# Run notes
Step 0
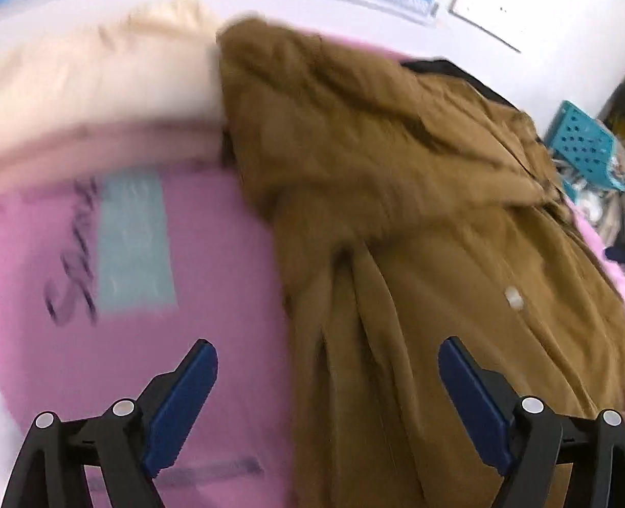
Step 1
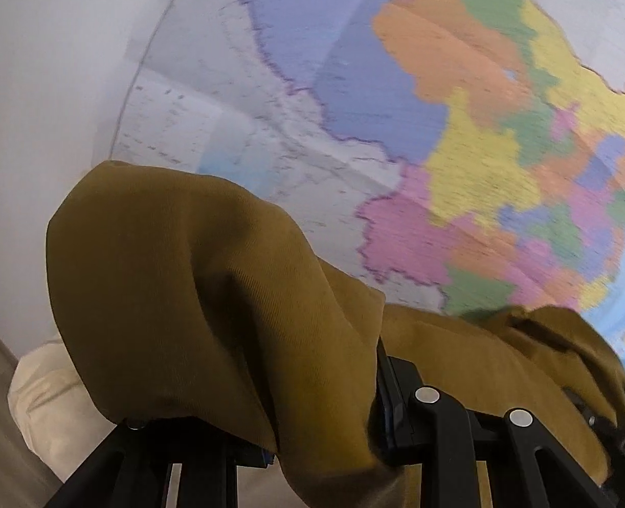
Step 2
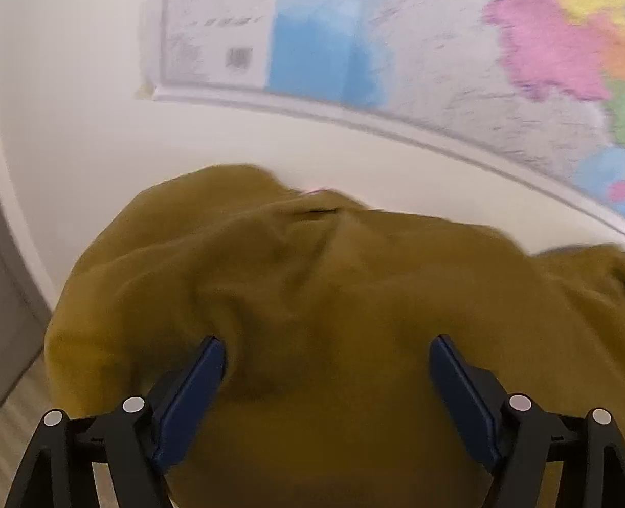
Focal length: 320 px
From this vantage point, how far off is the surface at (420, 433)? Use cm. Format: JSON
{"answer_cm": 9.9}
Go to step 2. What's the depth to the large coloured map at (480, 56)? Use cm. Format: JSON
{"answer_cm": 20.3}
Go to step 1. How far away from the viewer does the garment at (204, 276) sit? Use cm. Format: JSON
{"answer_cm": 6.9}
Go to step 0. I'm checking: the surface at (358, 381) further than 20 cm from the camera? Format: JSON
{"answer": false}
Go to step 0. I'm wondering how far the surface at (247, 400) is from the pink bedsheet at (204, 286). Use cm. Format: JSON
{"answer_cm": 8.2}
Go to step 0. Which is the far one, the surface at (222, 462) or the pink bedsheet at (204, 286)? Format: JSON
{"answer": "pink bedsheet at (204, 286)"}
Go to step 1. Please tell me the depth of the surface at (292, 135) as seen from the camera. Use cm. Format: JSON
{"answer_cm": 31.0}
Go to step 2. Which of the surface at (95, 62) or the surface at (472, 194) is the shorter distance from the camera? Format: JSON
{"answer": "surface at (472, 194)"}
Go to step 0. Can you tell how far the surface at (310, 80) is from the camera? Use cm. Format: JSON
{"answer_cm": 21.3}
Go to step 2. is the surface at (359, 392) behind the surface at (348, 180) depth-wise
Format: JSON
{"answer": false}
